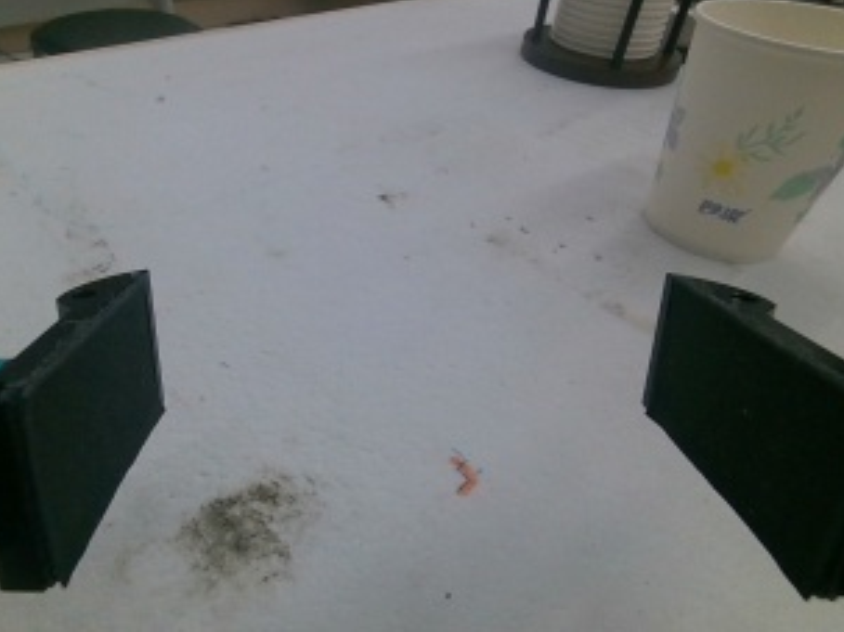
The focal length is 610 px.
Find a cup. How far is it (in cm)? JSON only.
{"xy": [775, 123], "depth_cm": 20.0}
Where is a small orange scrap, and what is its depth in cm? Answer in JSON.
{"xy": [466, 474], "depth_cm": 15.3}
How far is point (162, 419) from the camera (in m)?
0.161
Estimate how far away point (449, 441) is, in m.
0.161
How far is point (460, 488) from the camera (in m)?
0.149
